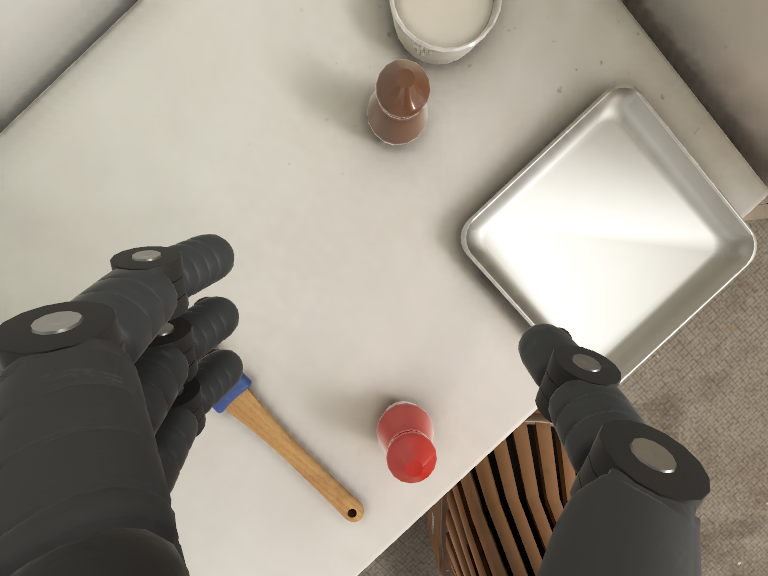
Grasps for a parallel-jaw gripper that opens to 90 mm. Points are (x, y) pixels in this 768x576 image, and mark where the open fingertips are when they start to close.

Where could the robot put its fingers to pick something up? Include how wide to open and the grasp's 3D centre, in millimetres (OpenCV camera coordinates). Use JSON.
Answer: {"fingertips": [[370, 449], [444, 430]], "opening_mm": 57, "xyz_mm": [18, 115, 278]}

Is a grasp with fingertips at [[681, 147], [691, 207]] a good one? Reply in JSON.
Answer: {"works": false, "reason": "slips"}

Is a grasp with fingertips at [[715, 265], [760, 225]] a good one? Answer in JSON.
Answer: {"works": false, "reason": "slips"}

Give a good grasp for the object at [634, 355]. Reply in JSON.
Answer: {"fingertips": [[511, 328], [540, 301]]}

